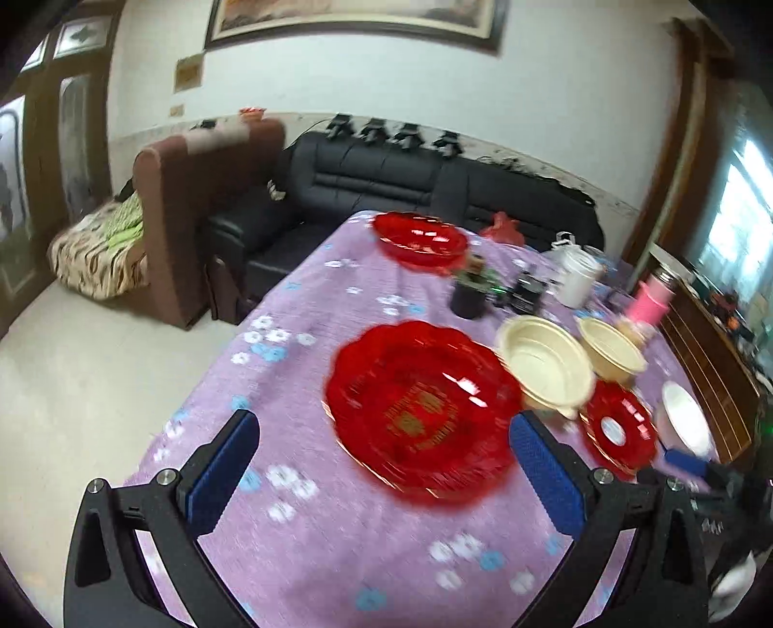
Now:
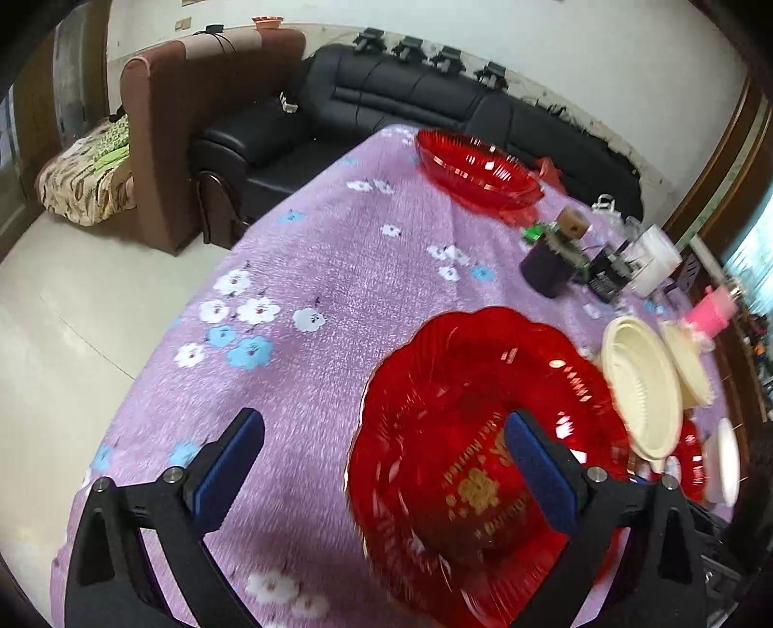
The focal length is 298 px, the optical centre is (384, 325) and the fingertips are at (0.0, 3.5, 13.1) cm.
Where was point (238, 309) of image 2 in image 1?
[265, 335]
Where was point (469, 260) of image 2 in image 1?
[407, 302]
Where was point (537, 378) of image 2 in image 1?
[446, 359]
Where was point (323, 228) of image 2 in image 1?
[310, 292]
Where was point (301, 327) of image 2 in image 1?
[302, 342]
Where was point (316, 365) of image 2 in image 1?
[312, 361]
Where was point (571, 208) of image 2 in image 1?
[472, 252]
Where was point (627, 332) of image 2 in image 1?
[535, 329]
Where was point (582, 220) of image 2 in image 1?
[483, 259]
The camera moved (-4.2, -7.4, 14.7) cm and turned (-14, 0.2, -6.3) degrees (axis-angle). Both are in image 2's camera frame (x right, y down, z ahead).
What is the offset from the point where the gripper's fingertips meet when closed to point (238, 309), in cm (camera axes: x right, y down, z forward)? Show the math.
Same point in image 1: (265, 335)
Lens distortion: small
Without the rotation = (265, 335) rotated by (14, -0.2, 6.3) degrees = (264, 248)
Parallax in y = 248 - 309 = -61 px
Pixels from centre = 248 - 325 = -77 px
Depth = (focal length · move down - pixels from centre · move ahead) / parallax = (298 · (-7.4) - (-77) · 14.7) / (-61) = (-2205.2 - (-1131.9)) / (-61) = -1073.3 / (-61) = 17.6 cm
Right of the camera ≈ -9.4 cm
Down from the camera ≈ -1.0 cm
From the fingertips = (right, down, depth) - fingertips = (-9.4, -1.0, 17.6) - (0.0, 3.5, 13.1) = (-9.4, -4.5, 4.5) cm
Would the fingertips close on that exact spot? no
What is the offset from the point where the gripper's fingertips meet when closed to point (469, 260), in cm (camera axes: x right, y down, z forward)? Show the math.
Same point in image 1: (407, 302)
Lens distortion: too large to triangulate
Estimated depth ≈ 28.1 cm
Right of the camera ≈ 8.4 cm
Down from the camera ≈ -6.4 cm
From the fingertips = (right, down, depth) - fingertips = (8.4, -6.4, 28.1) - (0.0, 3.5, 13.1) = (8.4, -9.9, 15.0) cm
Would the fingertips close on that exact spot? no
